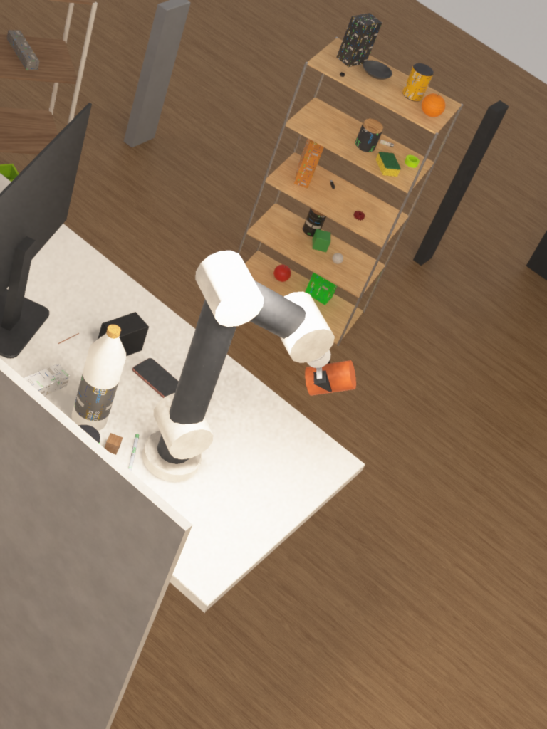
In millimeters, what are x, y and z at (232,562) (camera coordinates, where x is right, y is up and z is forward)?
(-94, -458, 2698)

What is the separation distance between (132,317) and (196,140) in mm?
2418

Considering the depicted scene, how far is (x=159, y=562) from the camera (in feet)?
6.930

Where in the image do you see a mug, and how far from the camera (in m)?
[335,376], 2.833 m

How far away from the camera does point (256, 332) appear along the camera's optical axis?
14.752ft

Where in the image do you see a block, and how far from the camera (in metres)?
(113, 443), 2.798 metres

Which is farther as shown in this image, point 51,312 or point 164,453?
point 51,312

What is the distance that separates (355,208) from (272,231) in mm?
363

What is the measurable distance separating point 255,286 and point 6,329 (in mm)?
857

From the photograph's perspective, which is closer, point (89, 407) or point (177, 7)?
point (89, 407)

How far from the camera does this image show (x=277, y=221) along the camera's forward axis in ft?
15.064

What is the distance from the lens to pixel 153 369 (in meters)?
3.043

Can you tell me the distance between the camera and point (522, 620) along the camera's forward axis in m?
3.890

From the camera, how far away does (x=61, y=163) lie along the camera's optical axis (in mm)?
2865

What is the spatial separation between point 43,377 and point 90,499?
2.553ft

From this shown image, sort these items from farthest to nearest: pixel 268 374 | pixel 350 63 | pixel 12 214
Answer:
pixel 268 374, pixel 350 63, pixel 12 214

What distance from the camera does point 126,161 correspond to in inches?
197.55

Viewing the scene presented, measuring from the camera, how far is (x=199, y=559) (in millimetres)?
2676

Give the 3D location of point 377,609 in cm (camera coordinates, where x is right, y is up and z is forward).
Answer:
(33.4, -78.6, 374.6)
